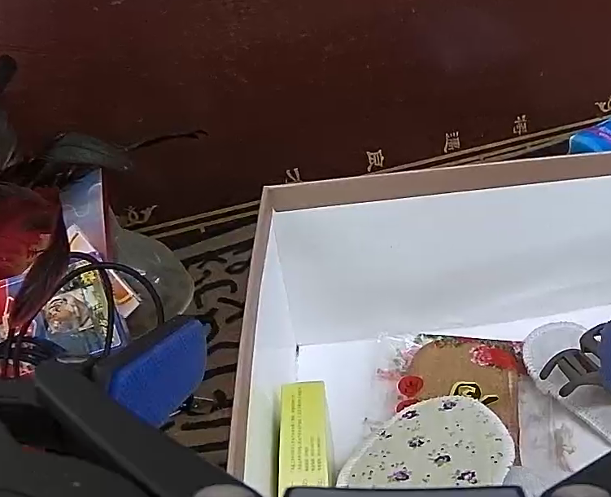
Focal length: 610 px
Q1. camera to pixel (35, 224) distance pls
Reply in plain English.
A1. About 31.1 centimeters.

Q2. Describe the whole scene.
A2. An open box with a white interior sits on a dark reddish-brown surface with gold characters along a patterned border, holding flowery insole-like pads, a yellow-green packet and some clear plastic wrapping. To its left is a clutter of items, including dark feathers, colourful printed packaging, black cables and a blue object. Black parts of what looks like the gripper show along the bottom edge.

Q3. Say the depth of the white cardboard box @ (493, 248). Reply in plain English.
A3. It's roughly 34.3 centimeters from the lens.

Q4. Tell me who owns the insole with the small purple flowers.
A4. I can't tell who owns it from the photo.

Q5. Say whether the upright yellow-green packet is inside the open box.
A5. Yes, the yellow-green packet is standing inside the open box.

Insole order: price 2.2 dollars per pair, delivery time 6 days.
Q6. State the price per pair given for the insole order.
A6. The price given is 2.2 dollars per pair.

